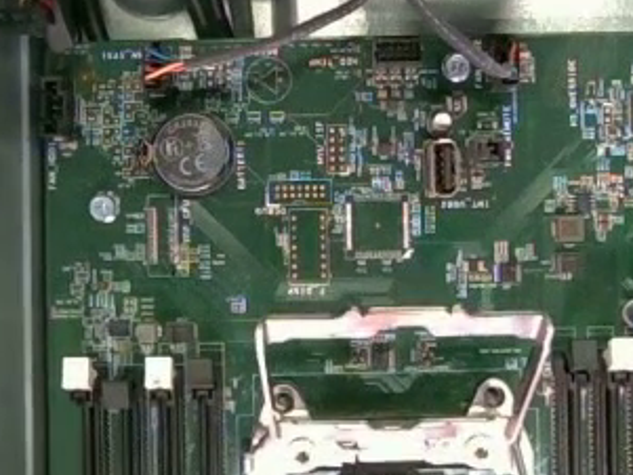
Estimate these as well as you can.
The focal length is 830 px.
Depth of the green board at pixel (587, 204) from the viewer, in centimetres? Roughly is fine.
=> I'd say 22 cm.
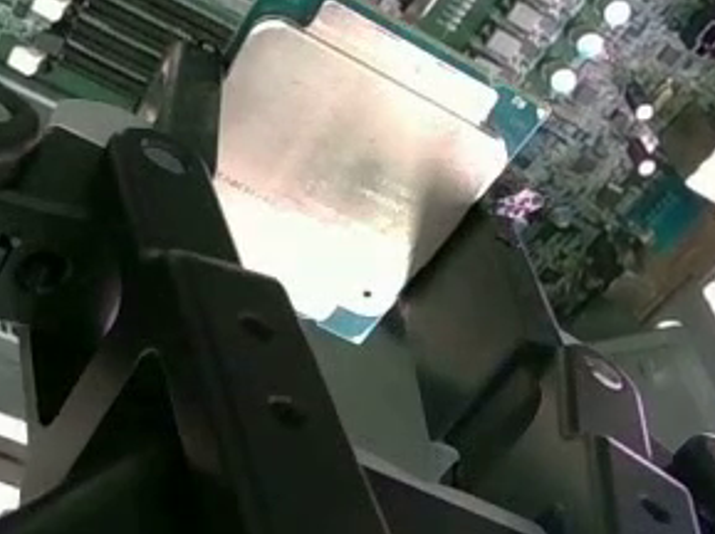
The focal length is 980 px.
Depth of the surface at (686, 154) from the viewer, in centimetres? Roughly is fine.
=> I'd say 32 cm.
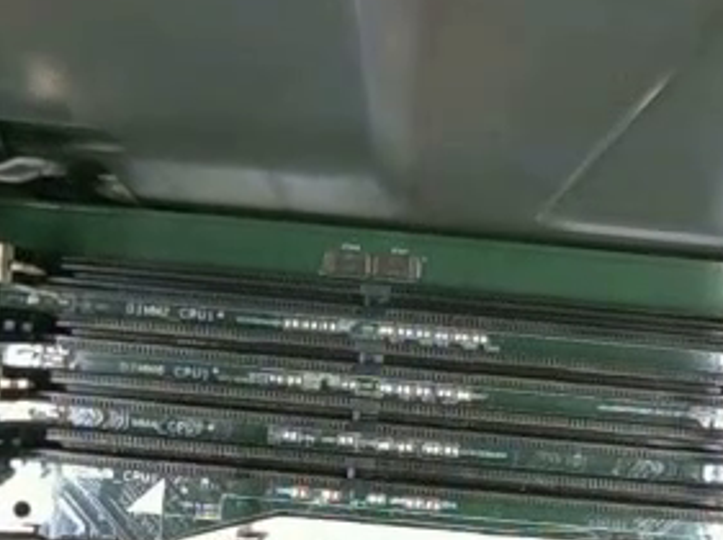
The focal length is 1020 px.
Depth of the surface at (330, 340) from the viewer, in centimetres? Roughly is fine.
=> I'd say 18 cm.
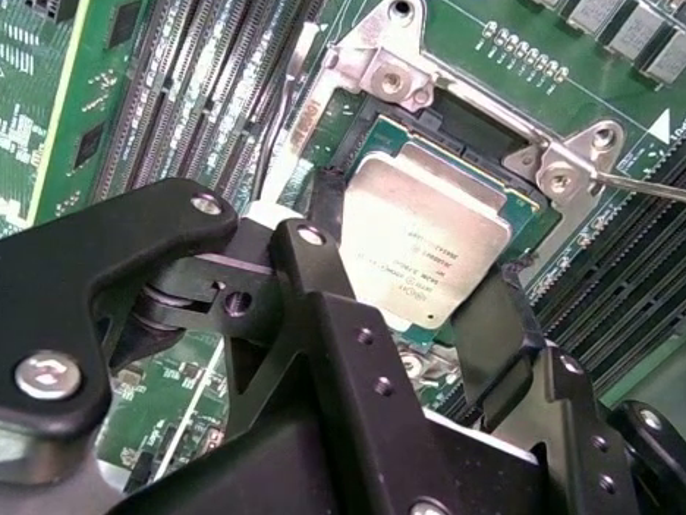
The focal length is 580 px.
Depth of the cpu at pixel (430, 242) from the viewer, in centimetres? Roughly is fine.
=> I'd say 14 cm.
